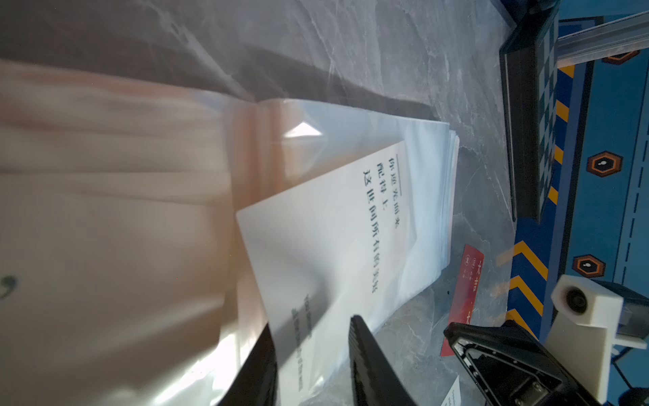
**Along the direction of approach, how far does the red card at pixel (465, 293) lie ahead of the tips? I need it in centimeters.**
17.3

**The red card at pixel (465, 293): left or right of the hand?**
right

